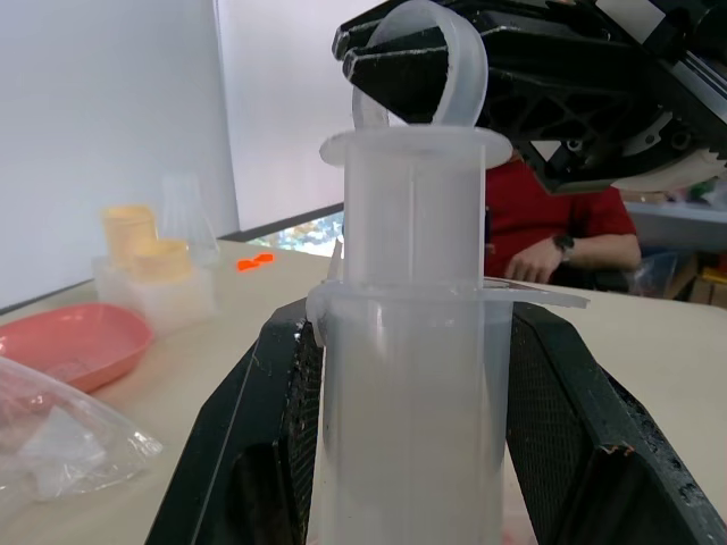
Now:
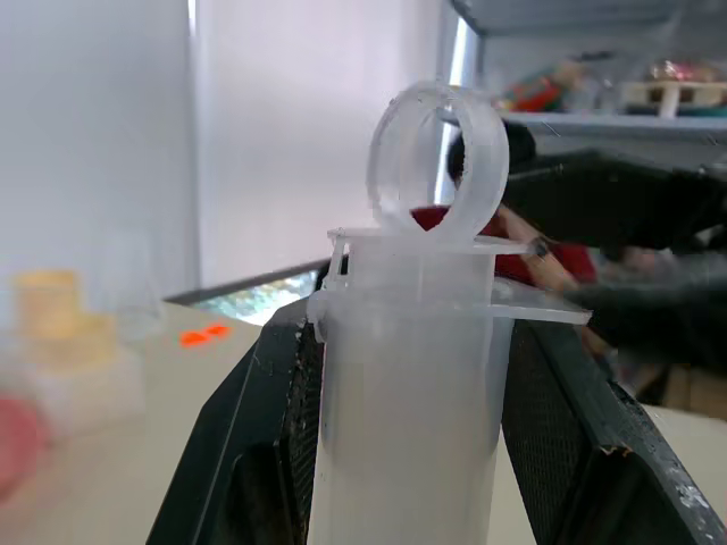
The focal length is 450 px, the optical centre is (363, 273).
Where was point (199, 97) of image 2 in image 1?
[221, 48]
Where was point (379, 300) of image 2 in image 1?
moved
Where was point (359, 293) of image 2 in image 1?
moved
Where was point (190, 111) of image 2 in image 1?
[214, 63]
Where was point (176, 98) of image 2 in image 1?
[201, 51]
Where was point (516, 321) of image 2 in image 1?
on the gripper
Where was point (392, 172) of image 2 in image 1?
moved
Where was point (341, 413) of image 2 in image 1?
moved
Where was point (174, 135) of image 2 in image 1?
[202, 87]
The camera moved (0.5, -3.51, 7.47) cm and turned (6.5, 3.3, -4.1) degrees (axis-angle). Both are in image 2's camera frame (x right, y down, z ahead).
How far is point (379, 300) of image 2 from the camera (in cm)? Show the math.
Same point in image 1: it moved, so can't triangulate
Depth by eye ≈ 8.2 cm
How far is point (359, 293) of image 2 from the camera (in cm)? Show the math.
Same point in image 1: it moved, so can't triangulate
Depth by eye ≈ 8.3 cm
